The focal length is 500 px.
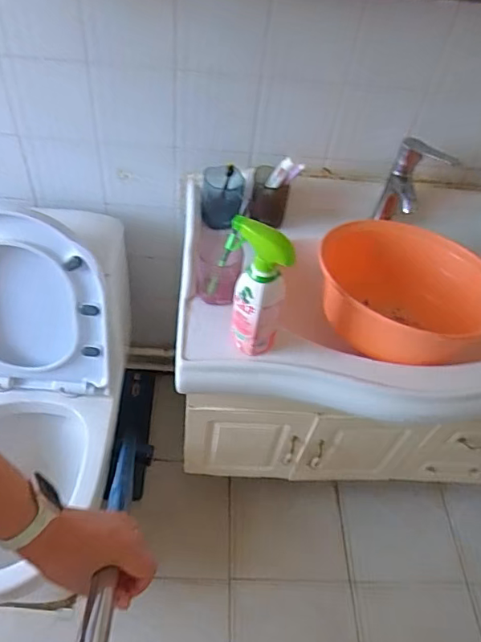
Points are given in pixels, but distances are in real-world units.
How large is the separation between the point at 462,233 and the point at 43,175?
899 mm

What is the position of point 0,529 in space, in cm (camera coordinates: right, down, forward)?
(-21.0, 18.2, 43.1)

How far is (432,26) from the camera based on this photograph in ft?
2.64

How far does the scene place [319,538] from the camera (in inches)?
50.84

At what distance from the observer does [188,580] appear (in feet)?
3.96

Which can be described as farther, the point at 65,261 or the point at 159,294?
the point at 159,294

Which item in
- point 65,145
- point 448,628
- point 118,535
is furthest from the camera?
point 448,628

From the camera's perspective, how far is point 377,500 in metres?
1.35

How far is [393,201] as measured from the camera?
1.01 m

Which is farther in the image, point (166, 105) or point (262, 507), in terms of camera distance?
point (262, 507)

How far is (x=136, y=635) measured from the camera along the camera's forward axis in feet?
3.68

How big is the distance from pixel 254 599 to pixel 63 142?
1.12 m

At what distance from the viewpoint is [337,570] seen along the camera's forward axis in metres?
1.26

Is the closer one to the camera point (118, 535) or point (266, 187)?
point (118, 535)

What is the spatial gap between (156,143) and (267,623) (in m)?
1.10

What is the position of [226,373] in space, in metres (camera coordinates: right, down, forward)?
(-0.024, 0.083, 0.795)

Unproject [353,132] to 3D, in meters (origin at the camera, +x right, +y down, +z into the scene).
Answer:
(0.242, -0.404, 1.065)

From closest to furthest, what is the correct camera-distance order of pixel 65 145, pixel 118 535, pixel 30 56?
pixel 118 535, pixel 30 56, pixel 65 145

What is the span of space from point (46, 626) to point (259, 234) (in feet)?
3.40

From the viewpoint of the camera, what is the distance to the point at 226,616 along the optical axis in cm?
117.3

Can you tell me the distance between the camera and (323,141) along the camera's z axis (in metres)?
1.09

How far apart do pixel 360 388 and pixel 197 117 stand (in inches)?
22.52

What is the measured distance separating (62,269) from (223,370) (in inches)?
14.28
